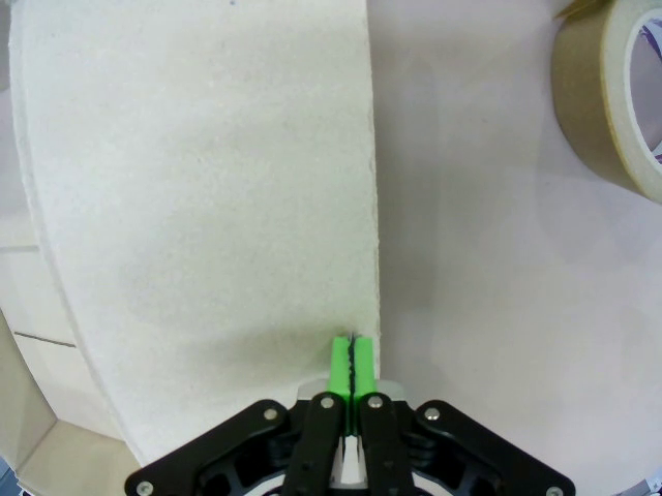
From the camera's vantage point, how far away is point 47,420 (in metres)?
0.30

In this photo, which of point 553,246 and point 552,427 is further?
point 552,427

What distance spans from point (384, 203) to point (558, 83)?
0.11 m

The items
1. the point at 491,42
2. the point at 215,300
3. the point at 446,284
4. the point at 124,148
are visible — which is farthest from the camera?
the point at 446,284

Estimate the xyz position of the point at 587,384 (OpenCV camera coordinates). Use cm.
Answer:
(19.2, 9.6, 21.9)

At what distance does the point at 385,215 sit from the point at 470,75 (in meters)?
0.08

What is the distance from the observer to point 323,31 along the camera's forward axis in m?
0.10

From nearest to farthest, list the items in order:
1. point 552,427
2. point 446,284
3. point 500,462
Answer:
1. point 500,462
2. point 446,284
3. point 552,427

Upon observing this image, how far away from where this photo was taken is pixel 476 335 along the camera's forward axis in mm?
210

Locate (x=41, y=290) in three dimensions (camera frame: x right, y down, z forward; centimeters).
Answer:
(-23.8, 2.8, 23.6)

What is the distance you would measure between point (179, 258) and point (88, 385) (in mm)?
262

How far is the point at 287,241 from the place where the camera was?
12.1 cm

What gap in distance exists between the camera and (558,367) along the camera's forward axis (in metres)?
0.21

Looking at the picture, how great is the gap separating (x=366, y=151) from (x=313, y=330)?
0.07 metres

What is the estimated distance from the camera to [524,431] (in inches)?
9.49

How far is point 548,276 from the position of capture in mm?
190

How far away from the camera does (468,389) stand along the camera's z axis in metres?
0.23

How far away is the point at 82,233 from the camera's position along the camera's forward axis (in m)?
0.11

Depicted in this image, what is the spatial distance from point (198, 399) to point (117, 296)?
0.05 meters

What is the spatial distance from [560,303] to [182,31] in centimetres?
23.5

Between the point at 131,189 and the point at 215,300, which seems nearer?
the point at 131,189

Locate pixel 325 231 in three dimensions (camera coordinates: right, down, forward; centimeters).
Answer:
(-0.2, -0.8, 12.2)

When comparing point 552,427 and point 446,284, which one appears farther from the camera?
point 552,427
